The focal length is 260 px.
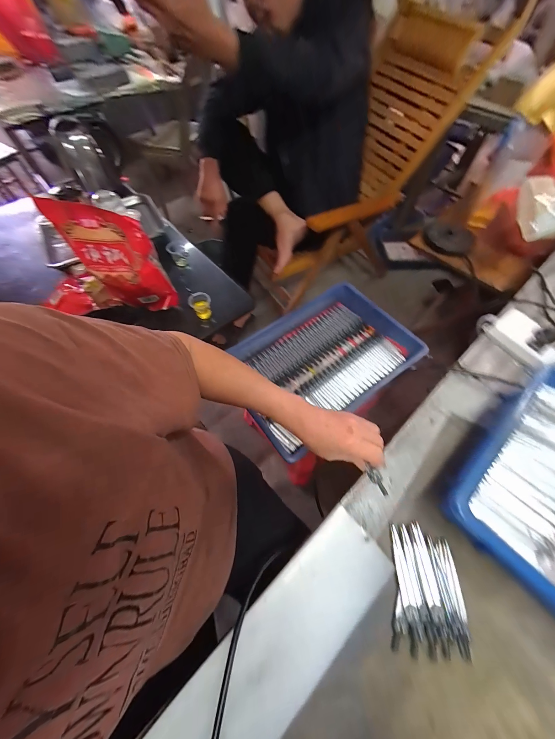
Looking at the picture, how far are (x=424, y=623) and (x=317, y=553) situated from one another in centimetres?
13.2

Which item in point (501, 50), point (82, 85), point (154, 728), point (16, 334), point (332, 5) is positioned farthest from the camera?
point (82, 85)

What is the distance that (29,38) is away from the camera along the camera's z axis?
46.87 inches

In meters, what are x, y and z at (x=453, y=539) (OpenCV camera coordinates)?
(0.233, 0.225, 0.338)

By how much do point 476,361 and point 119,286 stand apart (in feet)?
2.421

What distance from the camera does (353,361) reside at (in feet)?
2.111

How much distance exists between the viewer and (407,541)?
0.331 metres

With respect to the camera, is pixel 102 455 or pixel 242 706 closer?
pixel 102 455

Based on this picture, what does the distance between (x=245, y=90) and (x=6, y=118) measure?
1.114m

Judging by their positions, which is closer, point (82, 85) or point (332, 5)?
point (332, 5)

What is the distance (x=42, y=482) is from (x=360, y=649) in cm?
36.6

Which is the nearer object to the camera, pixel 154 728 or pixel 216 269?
pixel 154 728

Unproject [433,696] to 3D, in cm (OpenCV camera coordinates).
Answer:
(16.5, 34.6, 27.0)

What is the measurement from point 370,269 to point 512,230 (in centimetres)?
78.0

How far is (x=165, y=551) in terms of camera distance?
221 millimetres

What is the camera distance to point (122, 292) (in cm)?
60.8

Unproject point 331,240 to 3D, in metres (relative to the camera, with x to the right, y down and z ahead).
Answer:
(0.207, -0.492, 0.976)

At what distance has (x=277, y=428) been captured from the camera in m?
0.562

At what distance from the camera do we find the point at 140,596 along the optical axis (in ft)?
0.668

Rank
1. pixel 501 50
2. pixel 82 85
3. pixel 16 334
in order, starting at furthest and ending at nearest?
1. pixel 82 85
2. pixel 501 50
3. pixel 16 334

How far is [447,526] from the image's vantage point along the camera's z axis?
345 mm

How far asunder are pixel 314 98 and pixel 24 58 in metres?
1.613

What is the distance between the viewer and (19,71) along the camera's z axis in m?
1.302
